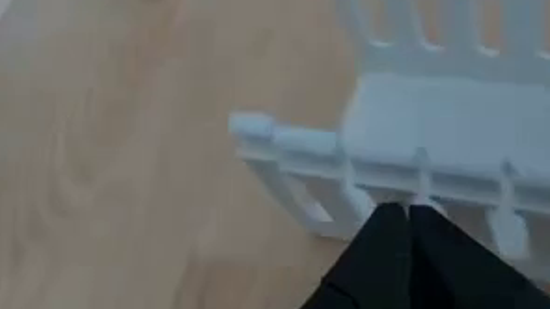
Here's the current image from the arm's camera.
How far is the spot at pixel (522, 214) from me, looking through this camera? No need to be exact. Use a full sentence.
From where the picture was taken, the spot at pixel (522, 214) is about 4 inches away.
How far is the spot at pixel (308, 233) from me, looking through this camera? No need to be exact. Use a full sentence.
From where the picture was taken, the spot at pixel (308, 233) is about 6 inches away.
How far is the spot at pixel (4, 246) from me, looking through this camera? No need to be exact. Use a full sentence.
From where the picture was taken, the spot at pixel (4, 246) is about 8 inches away.
